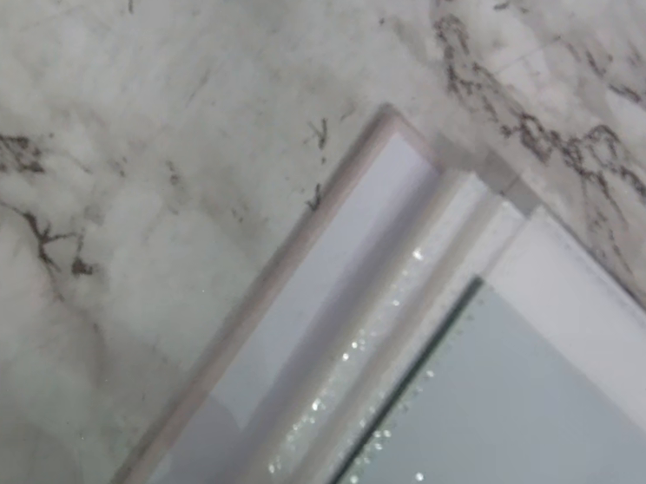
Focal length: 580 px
What's the camera depth reading for point (236, 259) in cm? No need to be exact.
about 10 centimetres

What's the distance from my viewpoint to point (309, 289) in cm? No need to be exact.
about 11 centimetres

Checking: how far is point (187, 431) from my camera right now in cm? No need to be exact.
about 10 centimetres

